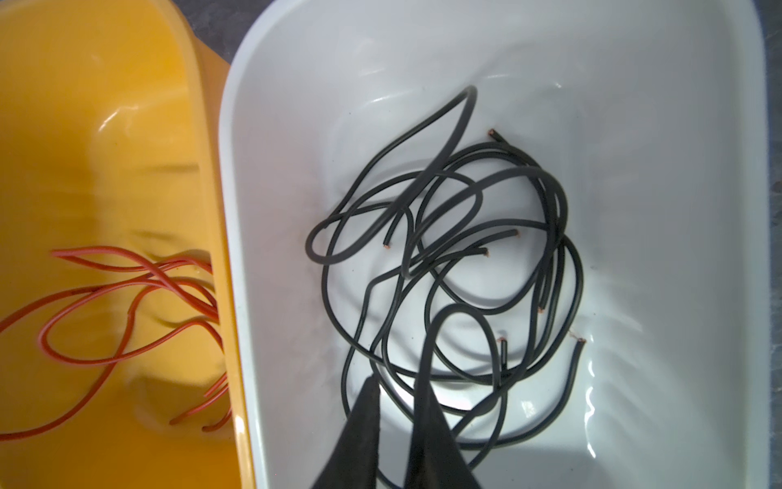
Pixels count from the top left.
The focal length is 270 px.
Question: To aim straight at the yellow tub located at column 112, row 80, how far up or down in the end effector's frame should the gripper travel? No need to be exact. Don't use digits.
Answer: Nine centimetres up

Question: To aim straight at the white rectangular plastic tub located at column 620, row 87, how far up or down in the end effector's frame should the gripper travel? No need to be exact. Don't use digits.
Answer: Nine centimetres up

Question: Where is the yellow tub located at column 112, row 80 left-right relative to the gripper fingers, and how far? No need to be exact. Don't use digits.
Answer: Sixteen centimetres to the left

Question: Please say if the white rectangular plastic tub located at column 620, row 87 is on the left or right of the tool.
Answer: Right

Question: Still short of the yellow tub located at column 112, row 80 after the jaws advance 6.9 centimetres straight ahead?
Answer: Yes

